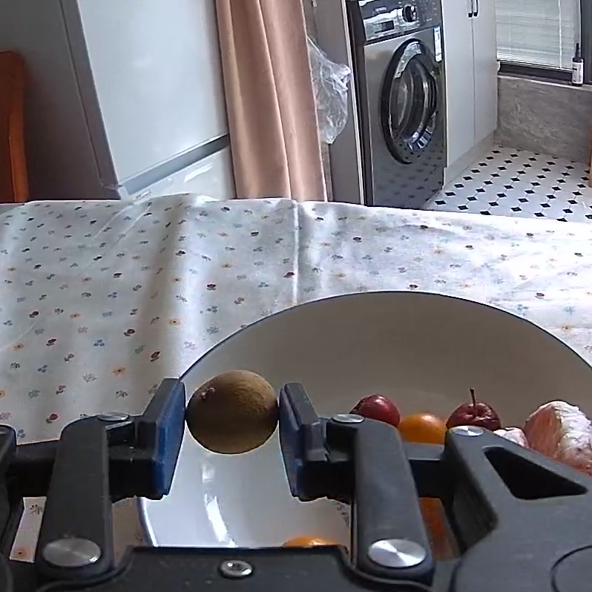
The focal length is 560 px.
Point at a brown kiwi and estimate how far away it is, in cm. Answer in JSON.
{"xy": [233, 408], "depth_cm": 12.4}
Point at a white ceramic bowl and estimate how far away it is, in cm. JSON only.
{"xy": [410, 348], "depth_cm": 27.6}
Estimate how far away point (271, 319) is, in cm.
28.9
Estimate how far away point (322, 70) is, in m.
1.43
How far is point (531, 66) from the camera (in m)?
2.34
